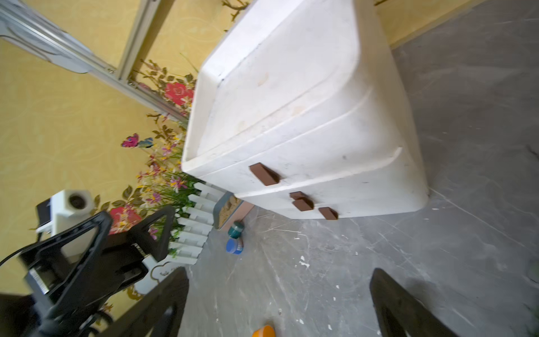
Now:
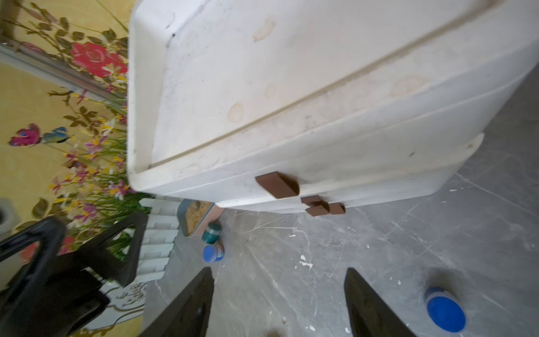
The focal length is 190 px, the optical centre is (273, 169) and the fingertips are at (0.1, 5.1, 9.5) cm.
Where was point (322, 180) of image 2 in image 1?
[296, 175]
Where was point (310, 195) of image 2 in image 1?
[294, 190]
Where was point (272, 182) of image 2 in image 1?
[259, 171]
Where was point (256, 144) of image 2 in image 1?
[241, 141]
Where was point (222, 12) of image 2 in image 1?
[248, 68]
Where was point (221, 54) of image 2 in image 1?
[241, 92]
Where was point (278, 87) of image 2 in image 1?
[261, 112]
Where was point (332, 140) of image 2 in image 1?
[277, 138]
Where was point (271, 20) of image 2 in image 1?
[267, 74]
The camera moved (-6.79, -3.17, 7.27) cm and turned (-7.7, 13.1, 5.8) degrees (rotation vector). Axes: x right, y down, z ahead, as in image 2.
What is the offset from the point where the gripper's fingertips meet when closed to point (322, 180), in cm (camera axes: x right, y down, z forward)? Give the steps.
Match in image 1: (296, 175)
Lens distortion: small
Without the rotation = (296, 175) rotated by (7.7, -13.1, -5.8) degrees = (252, 149)
Disparity in x = 252 − 322 = -70 px
Pixels from centre = 252 − 273 = -21 px
Depth = (focal length × move right − pixels from centre × move ahead) ÷ disparity = (190 × (-6.79) − (-21) × 7.27) ÷ (-70) = (-1290.1 − (-152.67)) ÷ (-70) = -1137.43 ÷ (-70) = 16.2 cm
Right of the camera = (x − centre x) × depth ÷ focal length = (322 − 273) × 16.2 ÷ 190 = 4.2 cm
Down from the camera = (y − centre y) × depth ÷ focal length = (180 − 169) × 16.2 ÷ 190 = 0.9 cm
From the fingertips = (right, down, depth) − fingertips = (4.2, 0.9, 16.2) − (0.1, 5.1, 9.5) = (4.1, -4.2, 6.7) cm
Is that point where the fingertips would close? no
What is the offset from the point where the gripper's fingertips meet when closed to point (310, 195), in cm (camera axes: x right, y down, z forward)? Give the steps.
Match in image 1: (294, 190)
Lens distortion: small
Without the rotation = (294, 190) rotated by (7.7, -13.1, -5.8) degrees = (251, 164)
Disparity in x = 251 − 310 = -59 px
Pixels from centre = 251 − 273 = -22 px
Depth = (focal length × move right − pixels from centre × move ahead) ÷ disparity = (190 × (-6.79) − (-22) × 7.27) ÷ (-59) = (-1290.1 − (-159.94)) ÷ (-59) = -1130.16 ÷ (-59) = 19.2 cm
Right of the camera = (x − centre x) × depth ÷ focal length = (310 − 273) × 19.2 ÷ 190 = 3.7 cm
Down from the camera = (y − centre y) × depth ÷ focal length = (195 − 169) × 19.2 ÷ 190 = 2.6 cm
From the fingertips = (right, down, depth) − fingertips = (3.7, 2.6, 19.2) − (0.1, 5.1, 9.5) = (3.6, -2.5, 9.7) cm
Is that point where the fingertips would close? no
